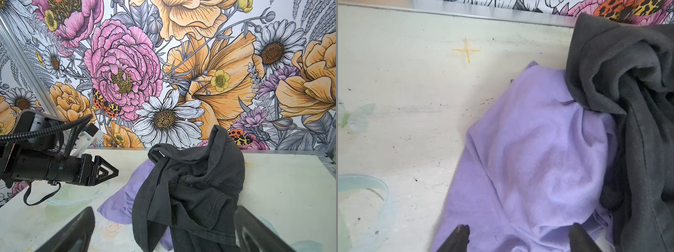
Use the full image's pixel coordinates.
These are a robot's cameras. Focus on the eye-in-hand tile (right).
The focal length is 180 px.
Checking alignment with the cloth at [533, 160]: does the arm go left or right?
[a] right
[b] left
a
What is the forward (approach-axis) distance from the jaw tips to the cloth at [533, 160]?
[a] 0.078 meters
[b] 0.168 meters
a
